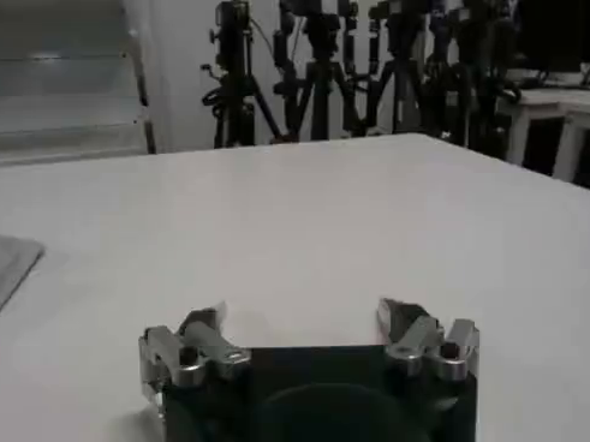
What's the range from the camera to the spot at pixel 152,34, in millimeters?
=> approximately 1347 mm
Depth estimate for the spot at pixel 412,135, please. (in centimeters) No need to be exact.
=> approximately 69 cm
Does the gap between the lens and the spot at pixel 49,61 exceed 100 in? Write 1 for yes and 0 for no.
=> 0
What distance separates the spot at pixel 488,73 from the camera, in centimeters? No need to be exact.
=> approximately 125 cm
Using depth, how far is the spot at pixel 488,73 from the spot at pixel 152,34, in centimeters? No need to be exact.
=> approximately 111 cm
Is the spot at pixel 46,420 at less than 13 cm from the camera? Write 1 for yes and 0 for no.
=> 0
